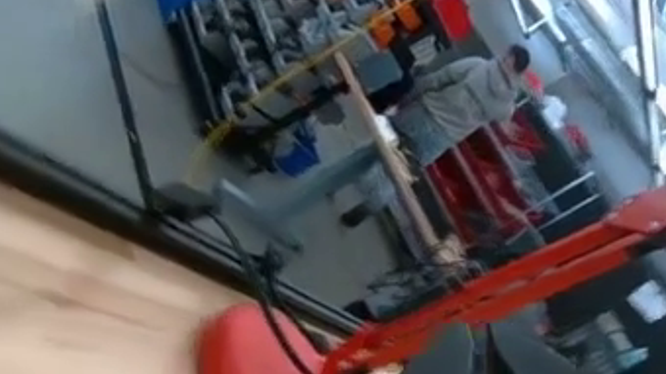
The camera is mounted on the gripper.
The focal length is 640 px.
[request] Is point <324, 112> nearer to the camera than point <651, 114>, or the other way round? Answer in JSON.
[reply] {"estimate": "point <324, 112>"}
[request] depth from camera for point <286, 114>
Measure in meters. Answer in JSON.
[reply] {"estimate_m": 3.33}
[request] Quick one: how much further out is point <224, 327> than point <547, 277> in meters? Answer in JSON.
[reply] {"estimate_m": 0.08}
[request] checking depth order, point <273, 222> or point <559, 93> nearer the camera? Answer in JSON.
[reply] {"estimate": "point <273, 222>"}
[request] Find the real distance, not the image one, between point <651, 114> and point <324, 112>. Measure in meters. Answer in JSON.
[reply] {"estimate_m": 2.61}
